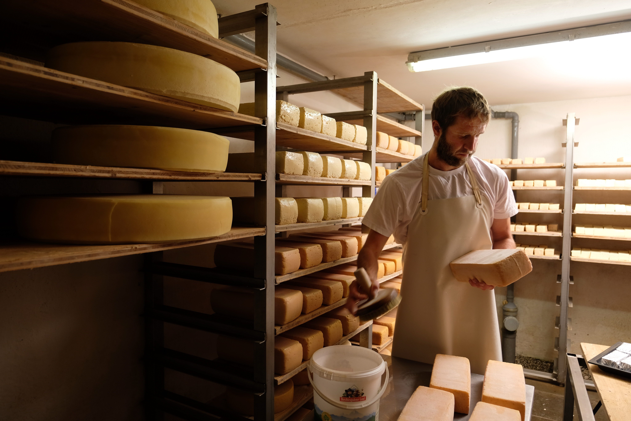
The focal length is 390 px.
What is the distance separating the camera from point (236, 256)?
2.06 m

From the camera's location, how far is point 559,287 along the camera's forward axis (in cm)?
497

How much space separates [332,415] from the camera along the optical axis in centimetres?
115

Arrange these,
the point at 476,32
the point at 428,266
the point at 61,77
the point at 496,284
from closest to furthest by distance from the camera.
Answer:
the point at 61,77 < the point at 496,284 < the point at 428,266 < the point at 476,32

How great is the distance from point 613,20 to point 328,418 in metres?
3.09

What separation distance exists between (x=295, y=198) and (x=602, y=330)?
470cm

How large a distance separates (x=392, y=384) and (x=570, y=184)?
388cm

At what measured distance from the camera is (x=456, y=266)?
170 centimetres

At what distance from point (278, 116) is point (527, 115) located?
14.7ft

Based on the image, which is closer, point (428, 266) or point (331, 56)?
point (428, 266)

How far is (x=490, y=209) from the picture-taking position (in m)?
1.98

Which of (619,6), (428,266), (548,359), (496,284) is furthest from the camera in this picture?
(548,359)

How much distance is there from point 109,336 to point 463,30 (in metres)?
2.97

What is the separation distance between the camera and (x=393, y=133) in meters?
3.92

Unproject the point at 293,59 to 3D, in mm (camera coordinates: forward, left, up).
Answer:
(3279, 184, 1281)

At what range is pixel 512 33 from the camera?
9.30ft

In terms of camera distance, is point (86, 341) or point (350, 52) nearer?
point (86, 341)

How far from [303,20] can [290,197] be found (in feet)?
4.39

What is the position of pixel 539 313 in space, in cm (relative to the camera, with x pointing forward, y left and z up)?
(507, -294, -135)

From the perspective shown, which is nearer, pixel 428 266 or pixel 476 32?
pixel 428 266

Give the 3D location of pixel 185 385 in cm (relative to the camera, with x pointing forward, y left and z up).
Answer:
(233, 78, -105)

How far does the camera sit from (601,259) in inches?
166

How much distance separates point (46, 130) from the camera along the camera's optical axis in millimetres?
1618
